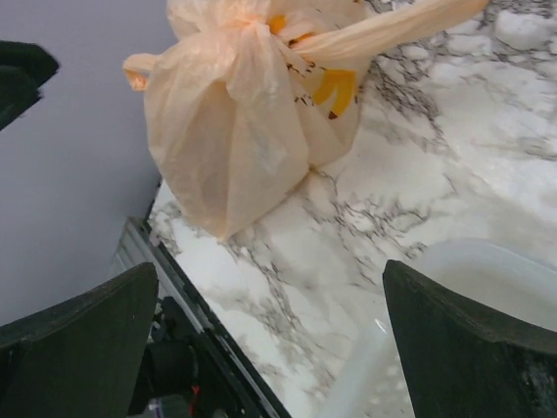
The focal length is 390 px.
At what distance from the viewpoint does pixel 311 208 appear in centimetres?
37.1

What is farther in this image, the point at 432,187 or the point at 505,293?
the point at 432,187

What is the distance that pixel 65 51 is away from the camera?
1.623 ft

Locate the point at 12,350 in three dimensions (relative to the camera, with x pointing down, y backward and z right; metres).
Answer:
(0.027, -0.071, -0.050)

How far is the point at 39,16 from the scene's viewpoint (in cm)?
46.5

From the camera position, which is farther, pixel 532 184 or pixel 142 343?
pixel 532 184

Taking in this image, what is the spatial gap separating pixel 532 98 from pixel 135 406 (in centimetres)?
44.2

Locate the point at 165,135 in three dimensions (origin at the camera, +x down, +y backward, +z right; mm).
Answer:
(-58, -305, -88)

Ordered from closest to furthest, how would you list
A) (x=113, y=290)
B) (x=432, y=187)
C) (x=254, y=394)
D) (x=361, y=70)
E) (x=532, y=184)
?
(x=113, y=290) < (x=532, y=184) < (x=432, y=187) < (x=361, y=70) < (x=254, y=394)

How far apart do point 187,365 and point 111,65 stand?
0.408m

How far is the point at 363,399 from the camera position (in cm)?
20.1

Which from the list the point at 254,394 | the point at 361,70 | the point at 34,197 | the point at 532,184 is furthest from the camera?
the point at 34,197

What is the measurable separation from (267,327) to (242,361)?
5.6 cm

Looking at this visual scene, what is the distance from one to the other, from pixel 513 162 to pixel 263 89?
172mm

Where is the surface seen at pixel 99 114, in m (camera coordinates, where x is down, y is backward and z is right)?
(-0.135, -0.552, -0.255)

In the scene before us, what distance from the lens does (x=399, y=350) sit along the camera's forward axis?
0.129 m

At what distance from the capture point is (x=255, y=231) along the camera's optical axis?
42.3cm

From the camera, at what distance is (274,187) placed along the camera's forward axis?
0.349 metres

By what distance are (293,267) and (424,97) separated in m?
0.193

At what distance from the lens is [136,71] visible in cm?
32.5

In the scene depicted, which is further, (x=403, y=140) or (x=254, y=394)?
(x=254, y=394)

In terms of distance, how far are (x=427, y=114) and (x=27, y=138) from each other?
0.501 m

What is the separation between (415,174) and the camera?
29.9 cm
